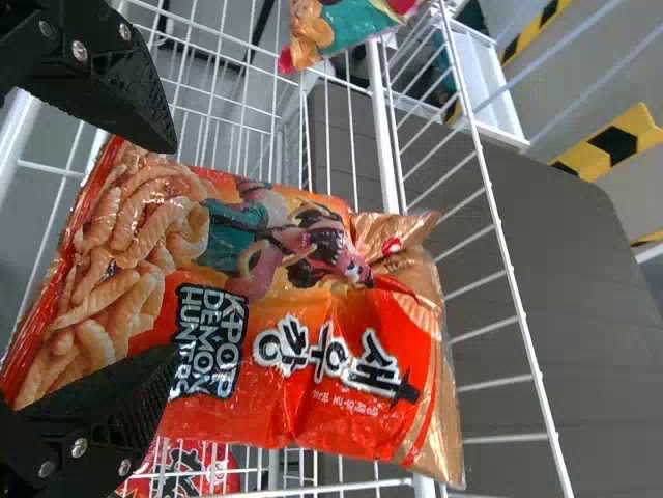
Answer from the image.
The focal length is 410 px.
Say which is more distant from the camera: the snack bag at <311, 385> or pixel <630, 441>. pixel <630, 441>
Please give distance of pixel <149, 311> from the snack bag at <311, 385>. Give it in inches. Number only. 3.3
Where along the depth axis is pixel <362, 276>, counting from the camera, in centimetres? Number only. 21.4
